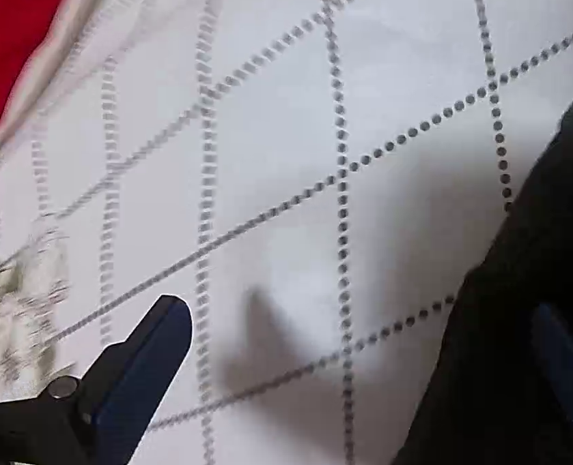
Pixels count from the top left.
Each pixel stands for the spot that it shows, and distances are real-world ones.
> Any idea how far point (113, 371) is from point (263, 376)? Reply in plain English.
Just about 0.080 m.
> Depth to point (391, 103), please. Reply in plain English.
About 0.142 m.
> Let me know the depth of point (5, 178). Reply in plain English.
Point (5, 178) sits about 0.233 m away.
> Length of the straight line joining point (24, 157) and point (416, 260)? Reply in plain English.
approx 0.234 m
> Distance of point (5, 178) relative to point (238, 295)? Reply in plain English.
roughly 0.191 m
